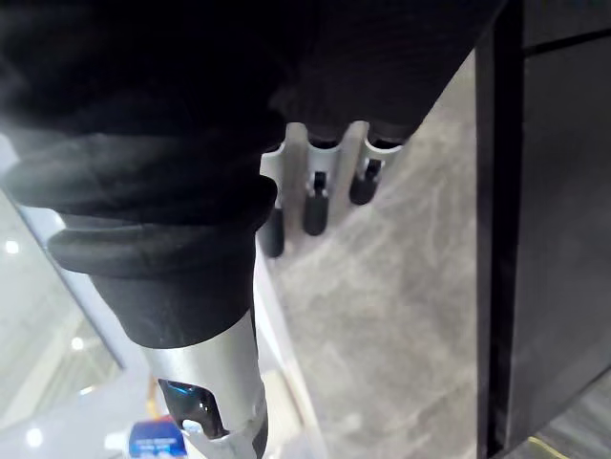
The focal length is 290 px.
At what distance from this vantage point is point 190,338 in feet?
0.234

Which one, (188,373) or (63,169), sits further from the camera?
(188,373)

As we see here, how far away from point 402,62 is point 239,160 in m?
0.039

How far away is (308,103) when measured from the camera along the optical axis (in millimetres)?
68

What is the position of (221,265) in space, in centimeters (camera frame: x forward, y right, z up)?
(6.5, -1.7, -0.6)

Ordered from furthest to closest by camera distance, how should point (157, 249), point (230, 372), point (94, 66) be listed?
point (230, 372)
point (157, 249)
point (94, 66)

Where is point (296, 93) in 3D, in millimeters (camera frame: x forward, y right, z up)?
(61, 0, 31)

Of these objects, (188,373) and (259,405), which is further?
(259,405)

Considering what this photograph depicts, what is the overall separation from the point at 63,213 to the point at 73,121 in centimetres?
2.0

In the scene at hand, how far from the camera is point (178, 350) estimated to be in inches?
2.84

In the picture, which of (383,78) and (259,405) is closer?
(383,78)

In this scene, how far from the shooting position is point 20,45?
34mm

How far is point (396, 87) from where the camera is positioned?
6.6 centimetres

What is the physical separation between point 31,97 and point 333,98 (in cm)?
5.5

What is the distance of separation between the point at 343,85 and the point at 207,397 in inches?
3.48

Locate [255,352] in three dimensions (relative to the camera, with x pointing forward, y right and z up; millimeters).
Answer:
(90, -13, -35)

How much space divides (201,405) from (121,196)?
6.4cm

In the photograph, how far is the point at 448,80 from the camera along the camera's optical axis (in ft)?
0.220

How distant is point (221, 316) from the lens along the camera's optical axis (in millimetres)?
72

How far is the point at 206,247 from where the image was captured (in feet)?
0.198

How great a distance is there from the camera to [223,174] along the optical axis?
5.5 centimetres

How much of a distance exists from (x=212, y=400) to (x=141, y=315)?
35mm

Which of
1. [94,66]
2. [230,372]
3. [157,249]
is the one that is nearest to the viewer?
[94,66]
